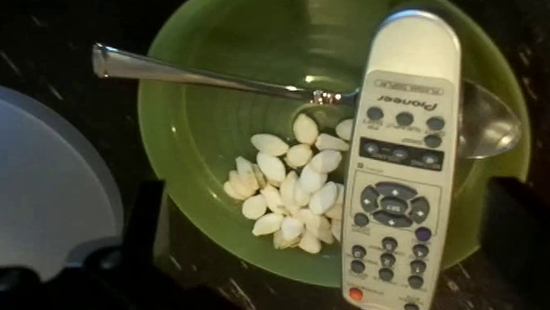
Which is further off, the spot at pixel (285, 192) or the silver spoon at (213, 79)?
the spot at pixel (285, 192)
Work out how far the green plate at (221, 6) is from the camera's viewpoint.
27 cm
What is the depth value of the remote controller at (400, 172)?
23 cm
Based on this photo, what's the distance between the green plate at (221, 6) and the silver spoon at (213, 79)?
3 cm
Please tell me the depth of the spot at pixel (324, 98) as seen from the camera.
28 cm
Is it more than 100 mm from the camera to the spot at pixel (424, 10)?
yes
